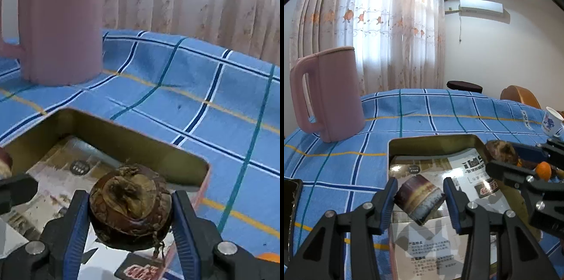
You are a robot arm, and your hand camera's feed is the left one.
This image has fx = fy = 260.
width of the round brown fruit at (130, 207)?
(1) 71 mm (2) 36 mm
(2)
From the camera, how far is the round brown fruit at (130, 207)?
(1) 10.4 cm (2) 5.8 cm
(1)
